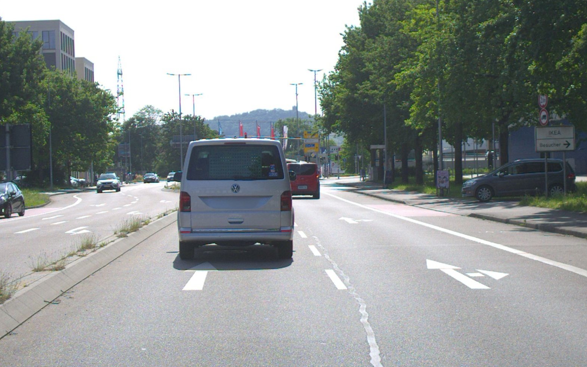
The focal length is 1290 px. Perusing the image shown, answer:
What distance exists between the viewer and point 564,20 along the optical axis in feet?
129

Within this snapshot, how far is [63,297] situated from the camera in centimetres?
1425

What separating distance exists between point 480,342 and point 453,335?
1.13ft

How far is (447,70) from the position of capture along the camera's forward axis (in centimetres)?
6136

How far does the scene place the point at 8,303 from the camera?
12.4m

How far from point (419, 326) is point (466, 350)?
5.30ft

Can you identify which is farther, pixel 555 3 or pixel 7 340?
pixel 555 3

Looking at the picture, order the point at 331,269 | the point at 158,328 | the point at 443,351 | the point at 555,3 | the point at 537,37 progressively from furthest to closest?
1. the point at 537,37
2. the point at 555,3
3. the point at 331,269
4. the point at 158,328
5. the point at 443,351

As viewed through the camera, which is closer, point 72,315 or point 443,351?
point 443,351

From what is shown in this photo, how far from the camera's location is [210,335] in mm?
11262

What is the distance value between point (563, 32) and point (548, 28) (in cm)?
66

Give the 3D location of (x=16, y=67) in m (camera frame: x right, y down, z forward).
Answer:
(-16.69, -6.94, 77.57)

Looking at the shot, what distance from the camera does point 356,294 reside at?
14.9 meters

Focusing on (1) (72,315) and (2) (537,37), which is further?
(2) (537,37)

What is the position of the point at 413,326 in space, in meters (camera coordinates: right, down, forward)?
(1.12, 1.33, 12.08)

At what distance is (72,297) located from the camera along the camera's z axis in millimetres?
14590

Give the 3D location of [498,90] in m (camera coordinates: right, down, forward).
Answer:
(9.42, -4.24, 59.63)

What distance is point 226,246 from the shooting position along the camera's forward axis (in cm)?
1971

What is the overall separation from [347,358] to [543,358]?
1.54 m

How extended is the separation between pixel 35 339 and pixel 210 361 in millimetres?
1852

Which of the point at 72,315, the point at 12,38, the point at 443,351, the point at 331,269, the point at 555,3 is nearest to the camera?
the point at 443,351

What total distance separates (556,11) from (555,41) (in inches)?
63.4

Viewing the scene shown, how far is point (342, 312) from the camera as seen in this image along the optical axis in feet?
43.2
